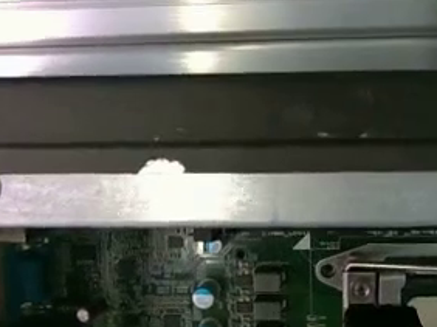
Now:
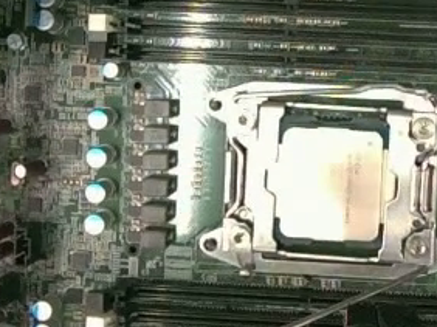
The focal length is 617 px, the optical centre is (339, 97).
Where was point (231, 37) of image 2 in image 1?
hidden
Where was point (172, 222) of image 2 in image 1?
out of view
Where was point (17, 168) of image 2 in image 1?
out of view
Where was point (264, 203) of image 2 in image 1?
out of view
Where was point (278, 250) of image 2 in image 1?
out of view
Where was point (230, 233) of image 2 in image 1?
out of view
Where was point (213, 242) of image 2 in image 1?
out of view
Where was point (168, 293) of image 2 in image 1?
out of view
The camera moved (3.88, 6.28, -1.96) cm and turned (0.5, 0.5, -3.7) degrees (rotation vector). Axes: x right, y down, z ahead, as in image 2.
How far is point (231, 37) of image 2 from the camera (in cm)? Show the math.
In image 1: hidden, so can't triangulate
Depth by eye ≈ 24.4 cm
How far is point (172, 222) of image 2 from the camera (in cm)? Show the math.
In image 1: out of view, so can't triangulate
Depth by eye ≈ 24.9 cm
